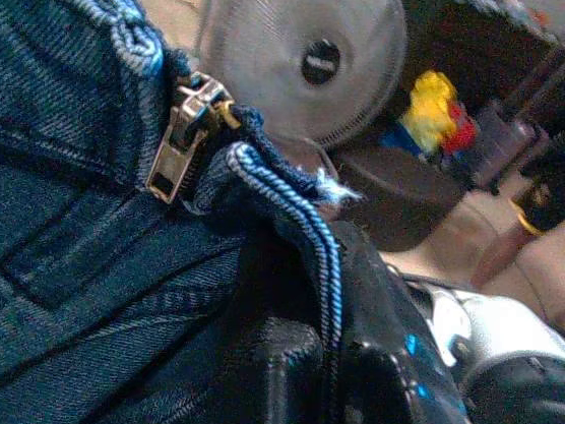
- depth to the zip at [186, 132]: 8 centimeters
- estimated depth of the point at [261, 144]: 7 centimeters
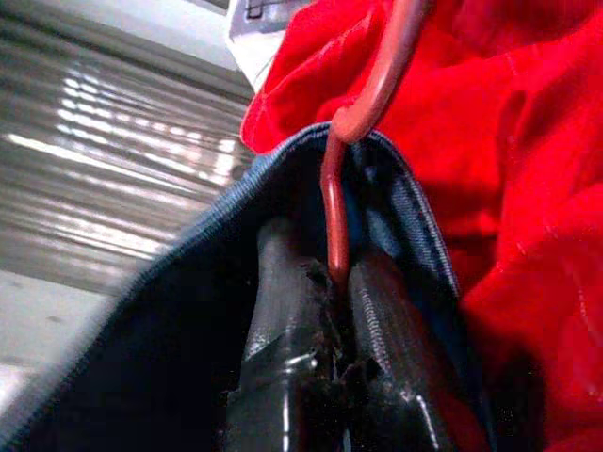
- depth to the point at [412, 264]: 10 centimeters
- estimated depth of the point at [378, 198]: 10 centimeters
